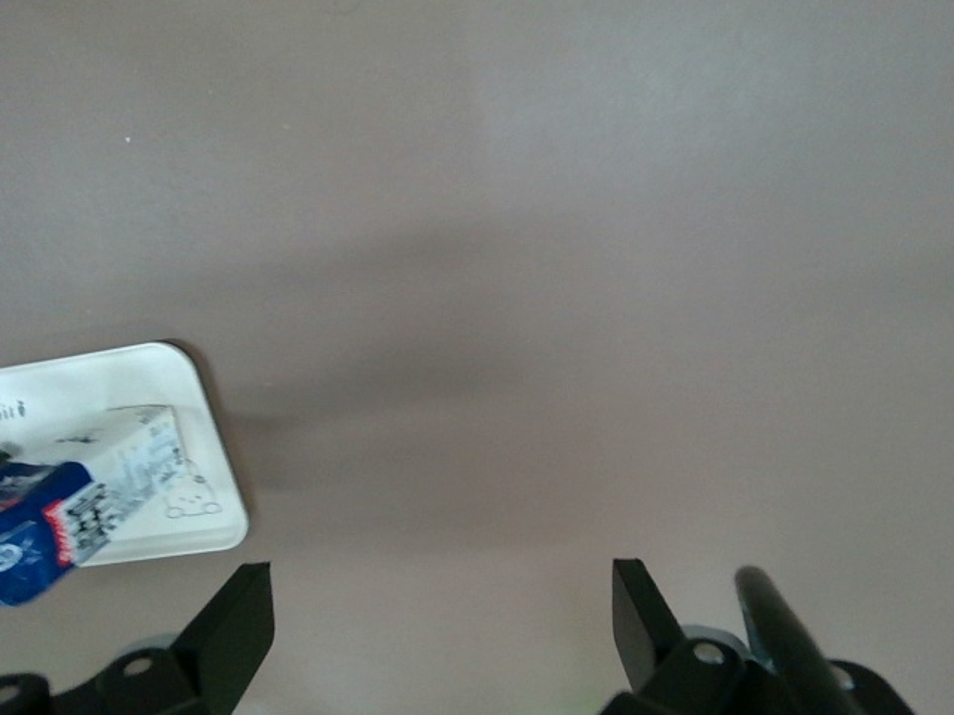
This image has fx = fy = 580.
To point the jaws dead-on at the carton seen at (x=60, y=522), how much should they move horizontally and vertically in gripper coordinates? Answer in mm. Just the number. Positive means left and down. 286, 84
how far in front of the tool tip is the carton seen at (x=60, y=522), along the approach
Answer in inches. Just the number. 9.4
